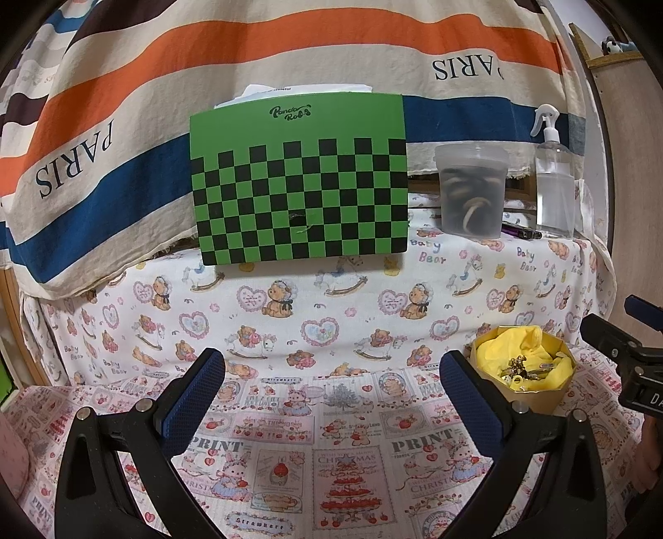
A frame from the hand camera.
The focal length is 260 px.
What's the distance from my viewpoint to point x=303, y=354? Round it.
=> About 0.25 metres
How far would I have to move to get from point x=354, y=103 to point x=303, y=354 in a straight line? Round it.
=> About 0.23 metres
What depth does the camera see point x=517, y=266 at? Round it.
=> About 0.23 metres
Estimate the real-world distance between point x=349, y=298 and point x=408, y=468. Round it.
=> About 0.16 metres
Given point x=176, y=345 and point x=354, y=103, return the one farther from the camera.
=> Point x=176, y=345
